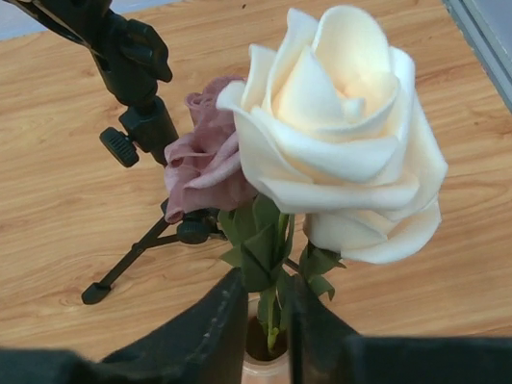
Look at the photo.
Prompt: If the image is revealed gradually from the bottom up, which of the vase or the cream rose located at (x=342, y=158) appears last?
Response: The cream rose

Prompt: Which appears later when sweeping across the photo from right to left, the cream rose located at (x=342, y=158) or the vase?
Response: The vase

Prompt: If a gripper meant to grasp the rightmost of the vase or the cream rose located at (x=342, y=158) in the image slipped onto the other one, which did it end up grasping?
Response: The vase

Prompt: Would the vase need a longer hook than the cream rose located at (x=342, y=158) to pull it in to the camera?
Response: Yes

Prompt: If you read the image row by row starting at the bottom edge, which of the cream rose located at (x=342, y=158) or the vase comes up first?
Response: The vase

